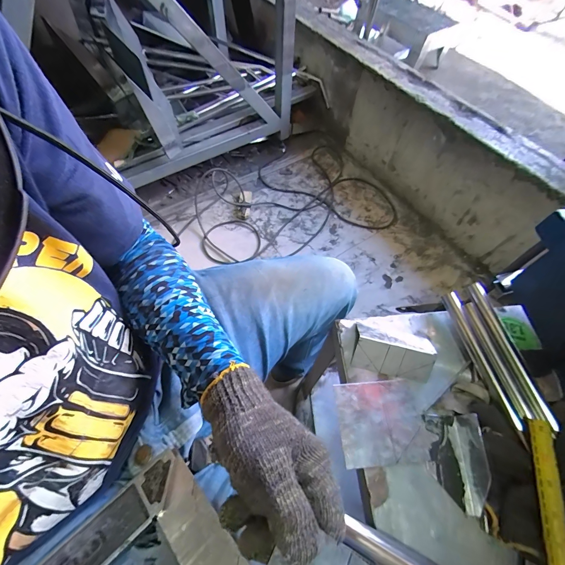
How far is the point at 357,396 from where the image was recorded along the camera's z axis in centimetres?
37.1

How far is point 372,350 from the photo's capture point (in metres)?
0.380

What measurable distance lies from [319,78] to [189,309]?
126.1cm

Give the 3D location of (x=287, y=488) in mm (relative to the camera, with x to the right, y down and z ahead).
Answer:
(4, 141, 201)

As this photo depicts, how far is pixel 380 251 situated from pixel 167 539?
102.0cm

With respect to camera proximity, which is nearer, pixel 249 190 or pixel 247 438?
pixel 247 438

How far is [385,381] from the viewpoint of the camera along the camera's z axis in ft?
1.265

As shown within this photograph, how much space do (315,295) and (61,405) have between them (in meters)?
0.331

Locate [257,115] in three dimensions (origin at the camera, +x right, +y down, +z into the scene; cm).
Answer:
(-9.8, -64.0, 112.3)

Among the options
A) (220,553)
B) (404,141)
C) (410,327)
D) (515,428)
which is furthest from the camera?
(404,141)

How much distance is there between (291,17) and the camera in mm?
915

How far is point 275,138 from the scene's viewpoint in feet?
4.234

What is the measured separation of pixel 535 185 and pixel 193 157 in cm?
114.8

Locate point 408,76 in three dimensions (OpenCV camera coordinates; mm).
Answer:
(428, -701, 991)

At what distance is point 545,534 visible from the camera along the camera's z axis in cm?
27.9

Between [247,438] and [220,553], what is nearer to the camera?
[247,438]

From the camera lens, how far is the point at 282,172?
1281 mm

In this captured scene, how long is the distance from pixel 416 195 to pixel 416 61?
0.509 m

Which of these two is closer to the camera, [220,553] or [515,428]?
[220,553]

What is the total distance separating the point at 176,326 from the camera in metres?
0.291

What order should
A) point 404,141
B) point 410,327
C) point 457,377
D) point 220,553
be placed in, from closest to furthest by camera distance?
point 220,553 < point 457,377 < point 410,327 < point 404,141

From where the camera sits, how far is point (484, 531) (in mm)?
310

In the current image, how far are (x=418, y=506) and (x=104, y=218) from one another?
1.449ft
